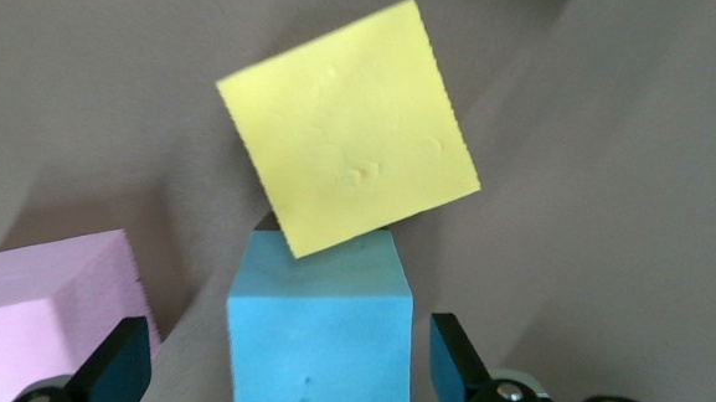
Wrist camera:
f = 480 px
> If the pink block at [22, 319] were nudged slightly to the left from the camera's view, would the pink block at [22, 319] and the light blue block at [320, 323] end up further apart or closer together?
further apart
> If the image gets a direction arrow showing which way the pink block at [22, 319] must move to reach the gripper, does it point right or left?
right
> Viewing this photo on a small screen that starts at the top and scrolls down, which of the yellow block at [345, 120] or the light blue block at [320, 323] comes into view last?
the light blue block
